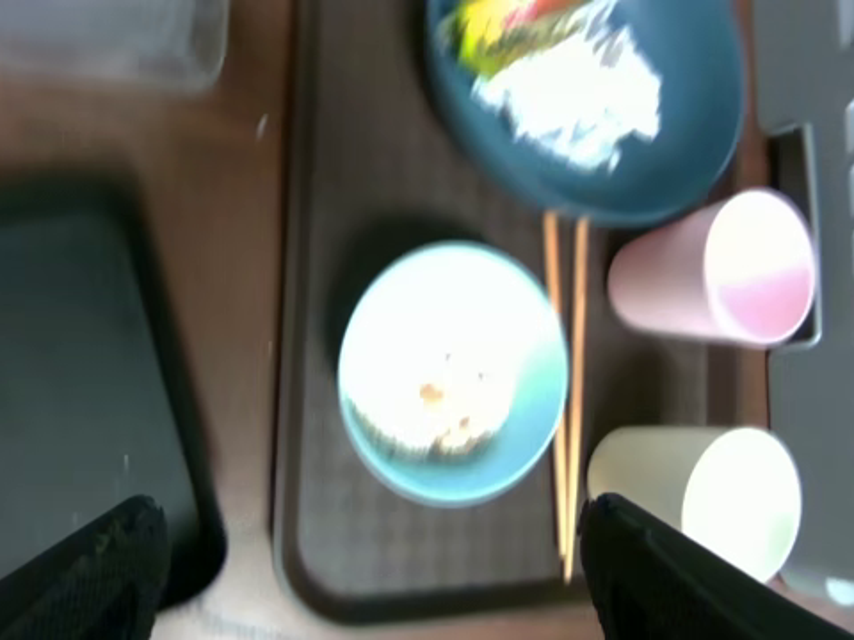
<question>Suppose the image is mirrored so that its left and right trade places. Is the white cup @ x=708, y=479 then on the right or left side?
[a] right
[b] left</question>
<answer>b</answer>
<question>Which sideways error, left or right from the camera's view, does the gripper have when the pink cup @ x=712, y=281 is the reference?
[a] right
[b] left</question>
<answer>b</answer>
